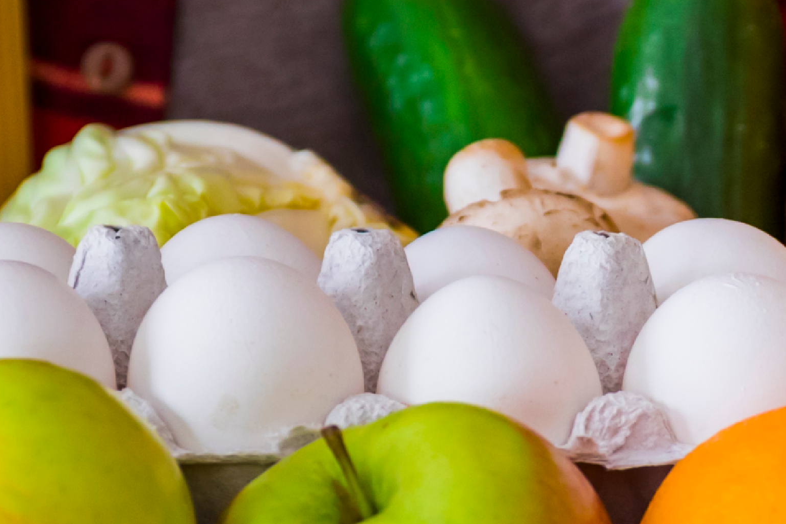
length (the white mushroom located at column 567, row 176): 2.5 in
the white egg located at column 244, row 355 width (real): 1.6 in
the gray egg carton distance from viewpoint: 14.1 in
distance the white mushroom located at column 567, row 176 to the green cucumber located at column 439, row 74: 3.3 in
estimated depth of the white mushroom located at column 567, row 176: 19.0 in
